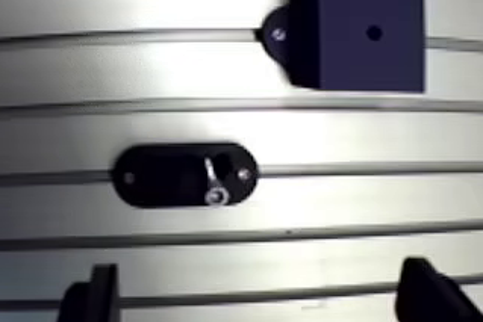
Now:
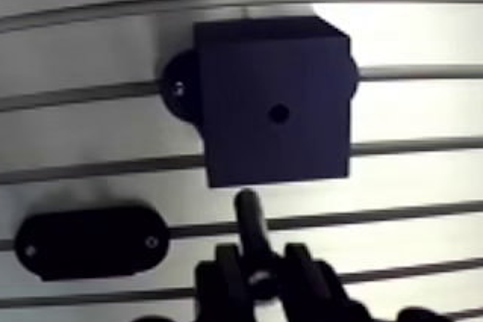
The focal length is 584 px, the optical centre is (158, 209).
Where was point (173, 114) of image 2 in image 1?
[270, 57]
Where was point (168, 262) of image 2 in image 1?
[255, 200]
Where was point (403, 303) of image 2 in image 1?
[449, 259]
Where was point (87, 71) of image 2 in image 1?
[200, 15]
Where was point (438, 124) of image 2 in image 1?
[473, 90]
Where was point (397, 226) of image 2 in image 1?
[444, 180]
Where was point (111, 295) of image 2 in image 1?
[192, 238]
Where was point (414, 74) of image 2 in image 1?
[453, 47]
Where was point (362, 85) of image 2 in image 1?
hidden
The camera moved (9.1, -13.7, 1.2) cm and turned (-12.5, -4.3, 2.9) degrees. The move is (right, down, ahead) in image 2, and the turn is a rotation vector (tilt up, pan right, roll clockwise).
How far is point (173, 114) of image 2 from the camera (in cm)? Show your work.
Match in image 1: (270, 57)
Lens distortion: too large to triangulate
Depth ~ 33.9 cm
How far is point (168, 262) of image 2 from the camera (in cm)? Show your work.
Match in image 1: (255, 200)
Lens distortion: small
With the camera's turn undone = (255, 200) rotated by (12.5, 4.3, -2.9) degrees = (300, 63)
Disparity in y = 63 - 262 = -199 px
Pixels from centre = 63 - 209 = -146 px
Depth = (focal length * move down - pixels from centre * move ahead) / disparity = (584 * (-13.7) - (-146) * 1.2) / (-199) = (-8000.8 - (-175.2)) / (-199) = -7825.6 / (-199) = 39.3 cm
